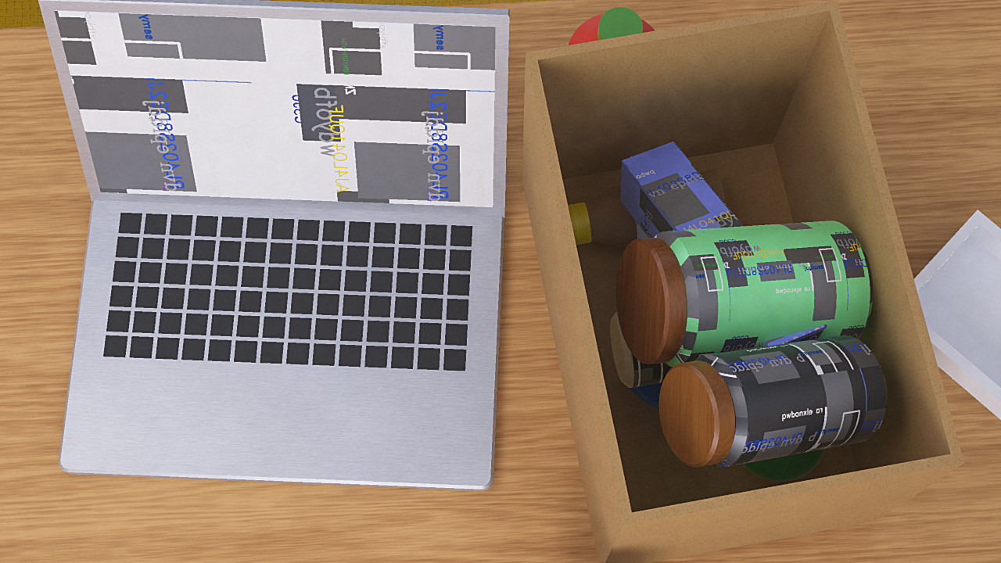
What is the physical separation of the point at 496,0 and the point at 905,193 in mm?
907

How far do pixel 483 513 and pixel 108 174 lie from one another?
0.370 metres

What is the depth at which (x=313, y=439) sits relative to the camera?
1108mm

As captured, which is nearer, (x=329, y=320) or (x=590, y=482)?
(x=590, y=482)

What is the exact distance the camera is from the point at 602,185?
1175 millimetres

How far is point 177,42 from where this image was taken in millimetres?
1043

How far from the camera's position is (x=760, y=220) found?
116.6 centimetres

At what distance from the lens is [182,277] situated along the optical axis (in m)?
1.143

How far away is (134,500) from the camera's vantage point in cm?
110.8

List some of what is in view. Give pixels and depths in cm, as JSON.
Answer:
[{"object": "jar", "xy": [740, 288], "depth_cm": 94.6}]

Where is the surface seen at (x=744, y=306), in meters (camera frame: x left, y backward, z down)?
(-0.149, -0.947, 0.015)

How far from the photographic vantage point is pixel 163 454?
1.105 meters

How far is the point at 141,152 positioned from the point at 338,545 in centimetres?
31.6

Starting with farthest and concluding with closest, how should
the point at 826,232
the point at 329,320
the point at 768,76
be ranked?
the point at 329,320, the point at 768,76, the point at 826,232

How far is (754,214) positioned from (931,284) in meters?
0.140

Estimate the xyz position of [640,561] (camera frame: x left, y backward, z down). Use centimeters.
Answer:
(-9.7, -107.1, 19.3)

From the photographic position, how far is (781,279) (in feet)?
3.136

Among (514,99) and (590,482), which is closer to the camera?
(590,482)
